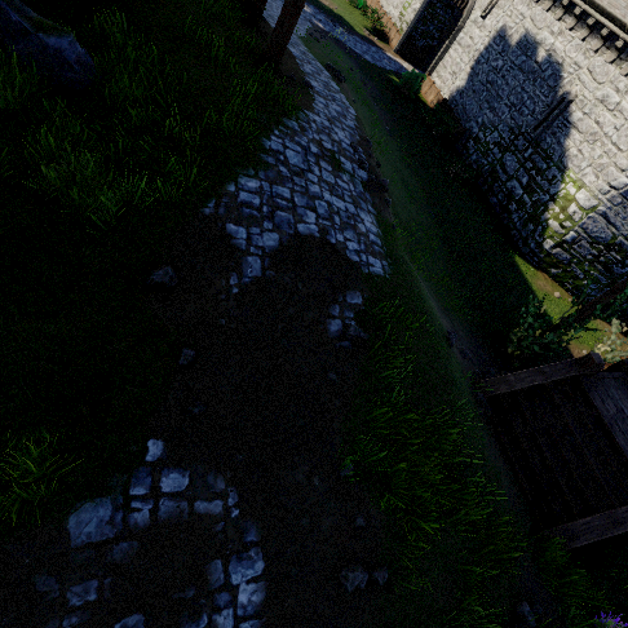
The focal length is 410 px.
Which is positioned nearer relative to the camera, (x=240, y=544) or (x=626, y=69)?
(x=240, y=544)

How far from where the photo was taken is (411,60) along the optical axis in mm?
28718

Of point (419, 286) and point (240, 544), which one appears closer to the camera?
point (240, 544)

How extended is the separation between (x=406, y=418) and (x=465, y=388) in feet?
9.31

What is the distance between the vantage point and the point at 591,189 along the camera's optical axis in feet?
51.8

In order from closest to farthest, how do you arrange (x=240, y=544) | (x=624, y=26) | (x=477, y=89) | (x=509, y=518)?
(x=240, y=544) → (x=509, y=518) → (x=624, y=26) → (x=477, y=89)

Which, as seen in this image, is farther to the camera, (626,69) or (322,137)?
(626,69)

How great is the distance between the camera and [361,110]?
15.3 m

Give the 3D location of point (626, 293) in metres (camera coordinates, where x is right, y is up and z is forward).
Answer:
(7.71, 0.51, 9.64)

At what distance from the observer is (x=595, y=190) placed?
15.6 meters

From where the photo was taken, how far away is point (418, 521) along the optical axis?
19.0ft

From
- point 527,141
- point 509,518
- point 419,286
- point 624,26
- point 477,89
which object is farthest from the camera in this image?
point 477,89

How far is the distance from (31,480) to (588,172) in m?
19.7

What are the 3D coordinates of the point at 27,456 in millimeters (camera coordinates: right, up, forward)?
(-2729, -1349, 4319)

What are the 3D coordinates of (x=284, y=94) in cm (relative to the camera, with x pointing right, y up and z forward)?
(-62, 497, 902)

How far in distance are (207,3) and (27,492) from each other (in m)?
10.6

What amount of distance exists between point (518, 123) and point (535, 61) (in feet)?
9.66

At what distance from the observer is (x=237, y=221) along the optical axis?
256 inches

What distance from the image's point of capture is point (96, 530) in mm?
4685

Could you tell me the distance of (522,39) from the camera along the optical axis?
18945mm

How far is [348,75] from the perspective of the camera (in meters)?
18.2

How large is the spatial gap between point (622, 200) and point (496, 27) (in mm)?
12322

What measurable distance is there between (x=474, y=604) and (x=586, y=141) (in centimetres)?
1773
